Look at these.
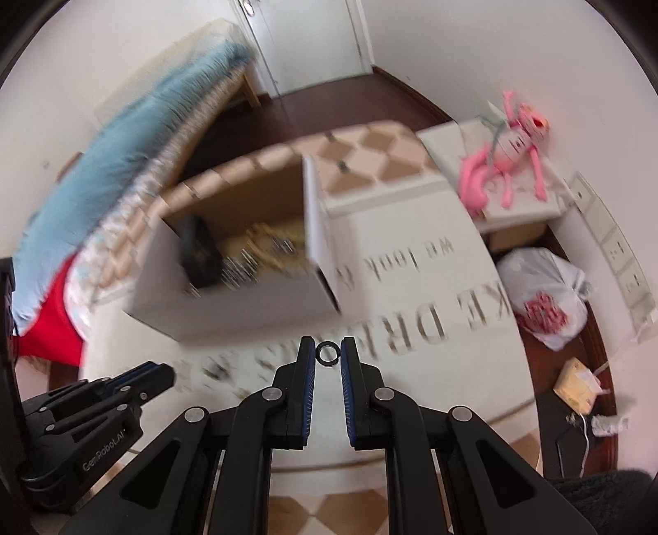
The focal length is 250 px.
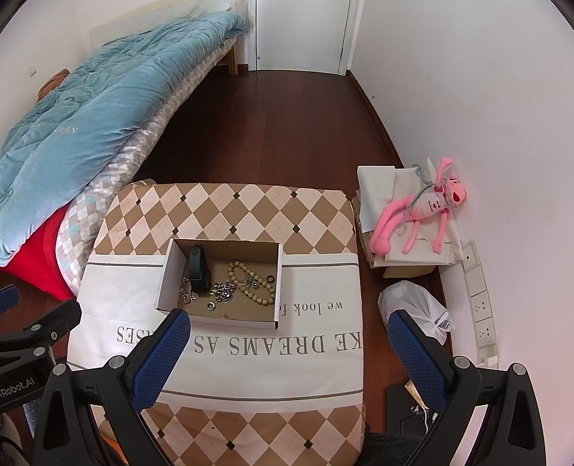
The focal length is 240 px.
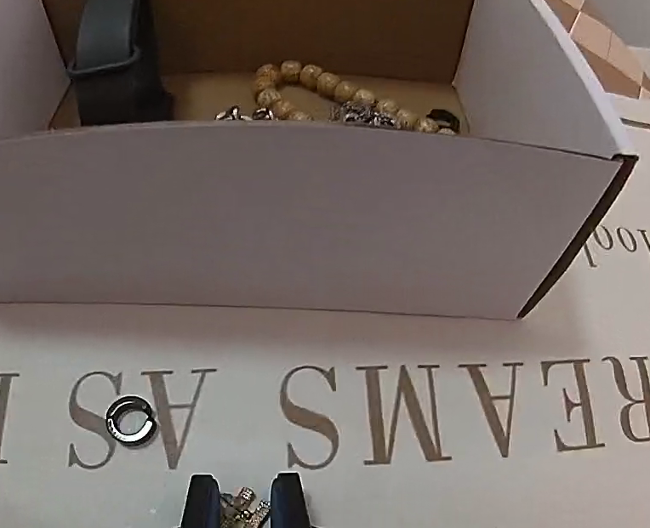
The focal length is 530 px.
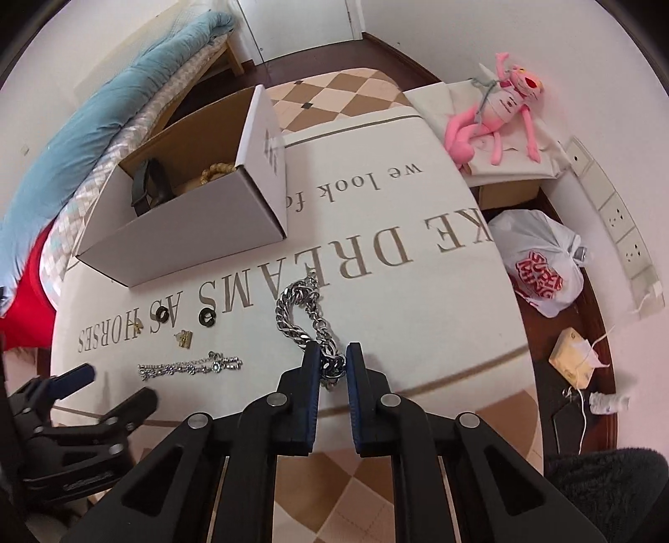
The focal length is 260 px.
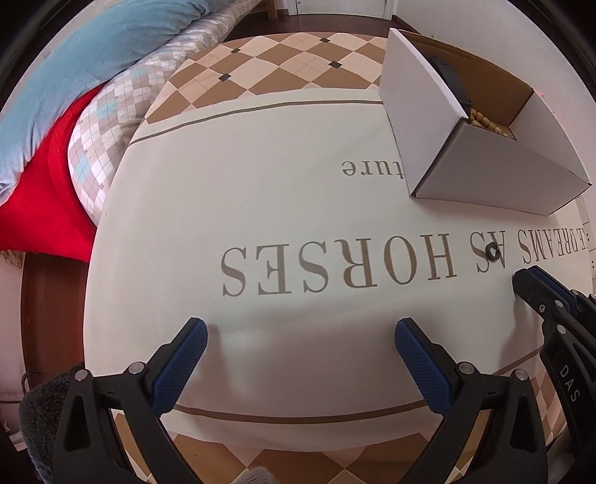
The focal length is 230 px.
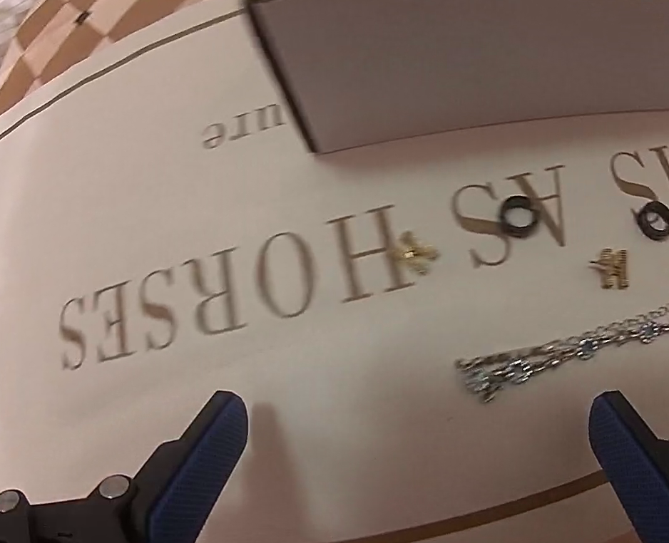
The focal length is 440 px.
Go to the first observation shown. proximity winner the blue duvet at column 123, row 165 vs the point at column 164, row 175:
the blue duvet at column 123, row 165
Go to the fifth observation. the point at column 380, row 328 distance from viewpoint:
11.4 cm
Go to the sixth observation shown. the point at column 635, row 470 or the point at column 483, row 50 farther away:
the point at column 483, row 50
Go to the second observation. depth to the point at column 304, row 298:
38.9 cm
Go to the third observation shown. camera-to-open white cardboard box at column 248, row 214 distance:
11.7 cm
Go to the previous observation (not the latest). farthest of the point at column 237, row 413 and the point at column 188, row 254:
the point at column 188, row 254
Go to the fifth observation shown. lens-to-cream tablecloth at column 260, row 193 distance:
14.1 cm
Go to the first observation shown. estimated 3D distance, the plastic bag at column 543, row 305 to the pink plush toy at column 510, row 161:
40.5 cm
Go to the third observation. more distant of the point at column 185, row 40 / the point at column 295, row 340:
the point at column 185, row 40
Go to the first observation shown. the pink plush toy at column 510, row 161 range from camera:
51.1 cm
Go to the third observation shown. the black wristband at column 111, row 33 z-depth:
14.9 cm
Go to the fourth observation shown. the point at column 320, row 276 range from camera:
16.3 cm
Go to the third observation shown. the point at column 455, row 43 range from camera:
20.3 cm
